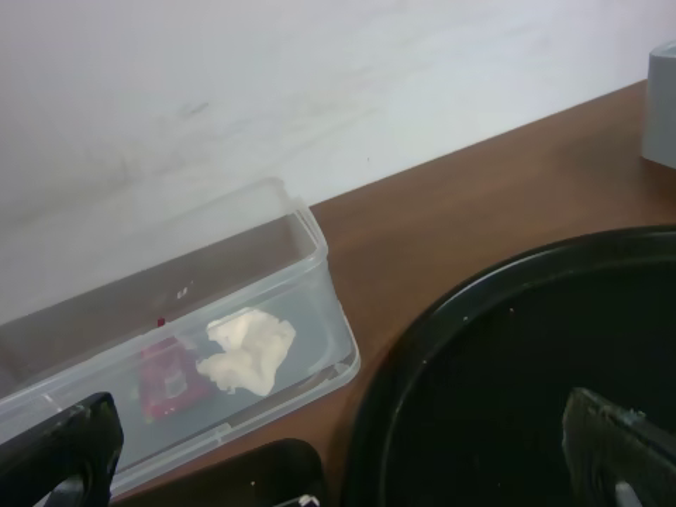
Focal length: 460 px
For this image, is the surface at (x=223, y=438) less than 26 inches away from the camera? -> Yes
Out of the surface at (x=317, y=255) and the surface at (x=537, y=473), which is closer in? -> The surface at (x=537, y=473)
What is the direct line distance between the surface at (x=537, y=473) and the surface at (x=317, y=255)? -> Roughly 7.0 inches
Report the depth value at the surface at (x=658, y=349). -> Roughly 10.9 inches
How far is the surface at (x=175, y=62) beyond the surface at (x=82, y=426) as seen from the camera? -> Roughly 17.7 inches
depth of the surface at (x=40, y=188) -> Roughly 22.3 inches
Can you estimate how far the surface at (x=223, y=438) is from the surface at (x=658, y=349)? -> Roughly 11.6 inches
